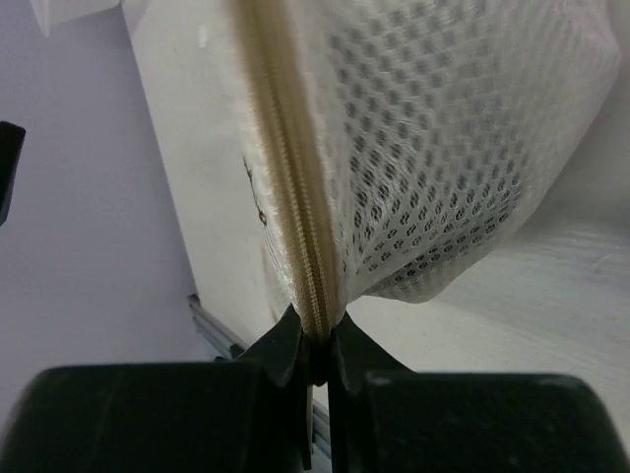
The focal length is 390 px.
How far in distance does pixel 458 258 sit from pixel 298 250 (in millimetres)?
73

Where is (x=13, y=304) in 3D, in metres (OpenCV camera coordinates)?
(-0.466, 0.094, 0.575)

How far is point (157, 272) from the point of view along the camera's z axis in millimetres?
691

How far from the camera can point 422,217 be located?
0.120 m

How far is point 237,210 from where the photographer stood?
433mm

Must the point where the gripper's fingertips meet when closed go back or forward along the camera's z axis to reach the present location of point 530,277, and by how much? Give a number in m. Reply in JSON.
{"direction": "forward", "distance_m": 0.031}

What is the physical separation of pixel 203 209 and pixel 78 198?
0.233 metres

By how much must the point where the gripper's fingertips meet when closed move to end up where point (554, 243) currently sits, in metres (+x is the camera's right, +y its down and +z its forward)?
(0.102, -0.017, 0.017)

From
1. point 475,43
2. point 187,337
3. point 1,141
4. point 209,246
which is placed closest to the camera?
point 475,43

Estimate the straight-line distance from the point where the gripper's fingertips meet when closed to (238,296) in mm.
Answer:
389

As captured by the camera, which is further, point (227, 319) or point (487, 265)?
point (227, 319)

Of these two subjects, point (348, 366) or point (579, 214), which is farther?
point (579, 214)

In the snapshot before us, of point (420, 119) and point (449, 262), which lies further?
point (449, 262)

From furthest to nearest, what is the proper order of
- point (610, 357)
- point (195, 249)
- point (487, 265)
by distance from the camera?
point (195, 249) → point (487, 265) → point (610, 357)

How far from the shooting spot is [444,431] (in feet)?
0.100

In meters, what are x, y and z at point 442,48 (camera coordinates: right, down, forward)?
(0.031, -0.051, 0.101)

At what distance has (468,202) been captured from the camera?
12.6 centimetres

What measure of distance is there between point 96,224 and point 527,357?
64.1 cm

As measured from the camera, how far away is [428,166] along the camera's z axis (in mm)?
113

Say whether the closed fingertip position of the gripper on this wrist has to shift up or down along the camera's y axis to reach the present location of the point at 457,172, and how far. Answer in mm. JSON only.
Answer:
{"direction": "up", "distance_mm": 39}

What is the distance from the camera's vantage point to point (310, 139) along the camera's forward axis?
8.9cm

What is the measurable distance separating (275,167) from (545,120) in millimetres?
95

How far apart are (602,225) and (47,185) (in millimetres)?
680

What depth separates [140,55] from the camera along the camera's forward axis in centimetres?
55.2

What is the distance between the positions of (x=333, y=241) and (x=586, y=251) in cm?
12.2

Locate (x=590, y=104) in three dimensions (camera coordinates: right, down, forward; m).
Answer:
(0.092, -0.047, 0.131)

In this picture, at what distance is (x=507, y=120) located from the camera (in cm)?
11.9
